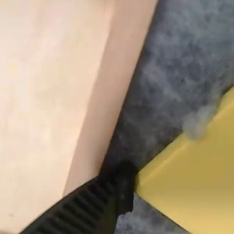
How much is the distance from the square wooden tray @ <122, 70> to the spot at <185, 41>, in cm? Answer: 2.0 cm
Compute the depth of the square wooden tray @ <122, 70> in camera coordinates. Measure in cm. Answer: 9.0 cm
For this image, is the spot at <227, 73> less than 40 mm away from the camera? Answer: no
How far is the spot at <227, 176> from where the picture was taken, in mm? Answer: 104 mm
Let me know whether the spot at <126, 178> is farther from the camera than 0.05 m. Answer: yes
